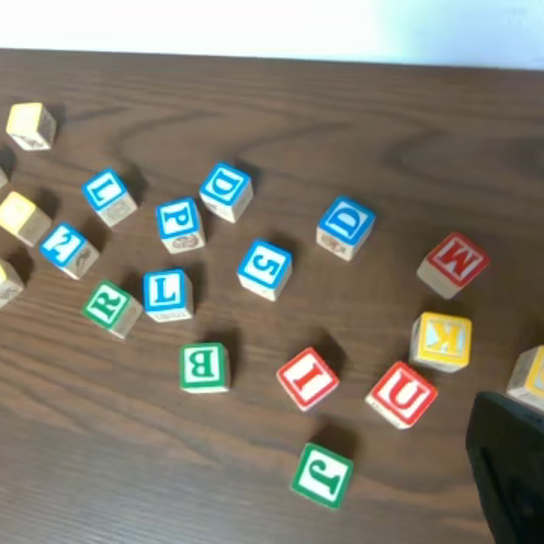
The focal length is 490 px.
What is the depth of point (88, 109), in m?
0.467
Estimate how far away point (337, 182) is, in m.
0.393
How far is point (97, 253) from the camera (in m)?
0.406
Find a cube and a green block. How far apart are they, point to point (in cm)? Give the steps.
Cube: pixel (401, 398), depth ≈ 30.4 cm
Green block: pixel (321, 482), depth ≈ 29.6 cm
Gap across the image ≈ 7.1 cm
Depth gap = 30.4 - 29.6 = 0.8 cm
Distance = √(gap across the image² + depth gap²) = √(7.1² + 0.8²) = 7.1 cm
